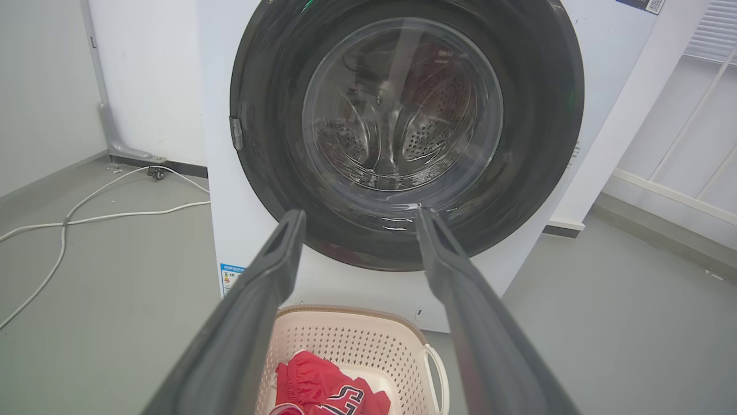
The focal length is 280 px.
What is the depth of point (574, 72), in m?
0.341
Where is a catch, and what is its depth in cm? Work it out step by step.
Location: (235, 132)
Edge pixels: (235, 118), (238, 150)
Apparent size = √((238 − 235)² + (150 − 118)²) = 32 px
Physical size ≈ 4.5 cm
Depth = focal length × physical size / apparent size = 280 × 4.5 / 32 = 39.4 cm
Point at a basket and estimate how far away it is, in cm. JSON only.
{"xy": [345, 340], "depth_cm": 56.1}
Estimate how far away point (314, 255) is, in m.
0.557
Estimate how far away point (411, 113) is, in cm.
45.7
